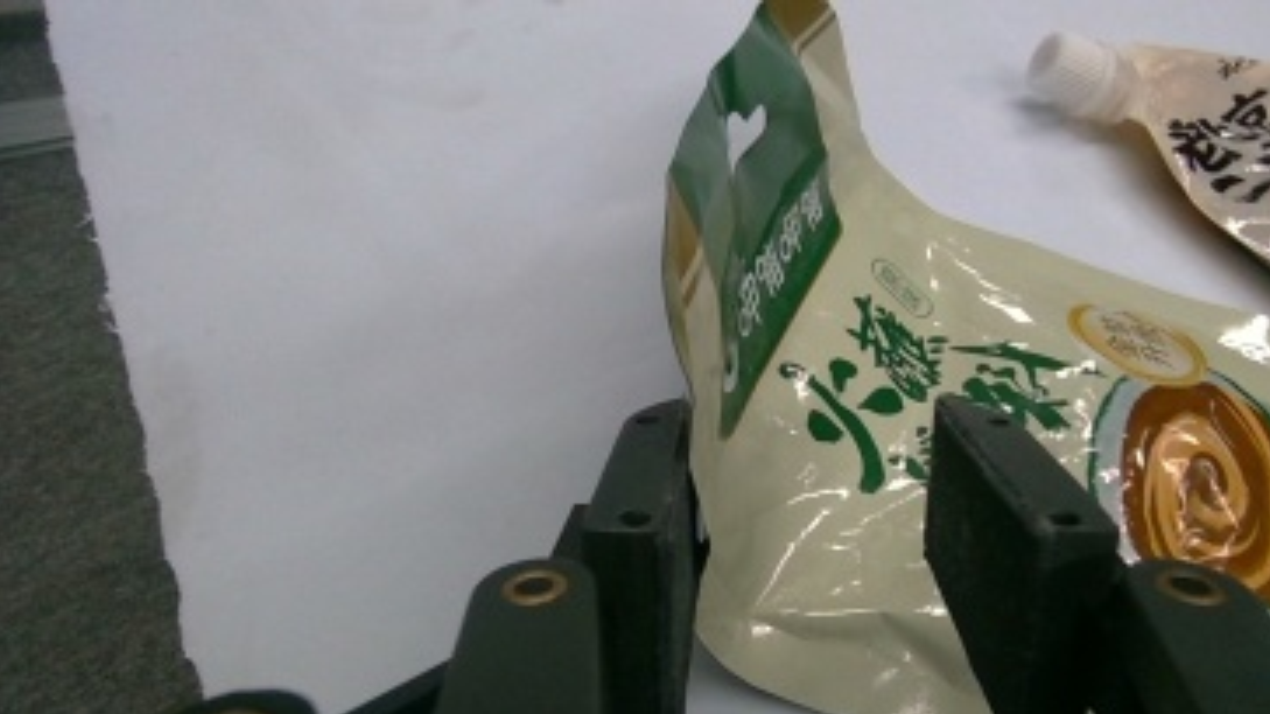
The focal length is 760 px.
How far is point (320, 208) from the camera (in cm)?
16.2
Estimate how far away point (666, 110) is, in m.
0.20
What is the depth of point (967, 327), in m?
0.16
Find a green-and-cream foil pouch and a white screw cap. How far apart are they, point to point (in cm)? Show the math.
Green-and-cream foil pouch: at (855, 306), depth ~ 15.8 cm
White screw cap: at (1079, 75), depth ~ 20.8 cm
Difference in the image plane ~ 10.0 cm
Depth difference = 20.8 - 15.8 = 5.0 cm
Total distance = sqrt(difference in the image plane**2 + depth difference**2) = sqrt(10.0**2 + 5.0**2) = 11.2 cm
